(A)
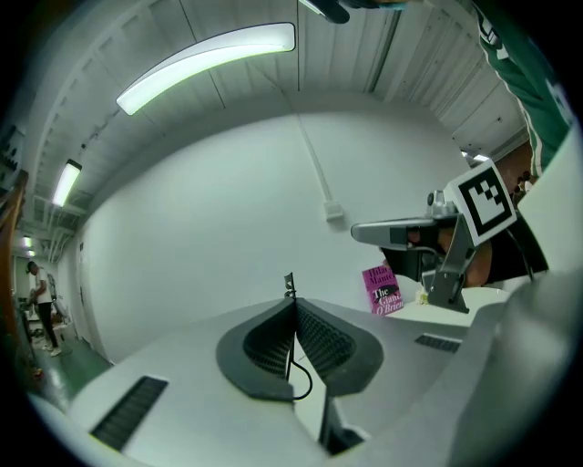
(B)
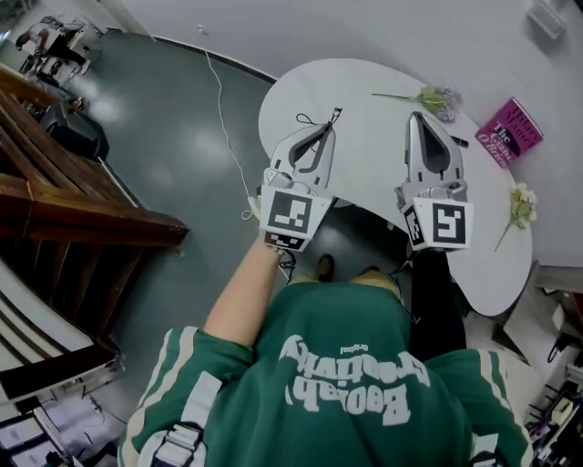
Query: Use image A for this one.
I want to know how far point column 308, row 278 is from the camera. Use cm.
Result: About 64 centimetres
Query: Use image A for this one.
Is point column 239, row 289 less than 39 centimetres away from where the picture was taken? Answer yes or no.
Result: No
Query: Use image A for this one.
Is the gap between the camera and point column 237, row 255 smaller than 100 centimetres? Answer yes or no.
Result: Yes
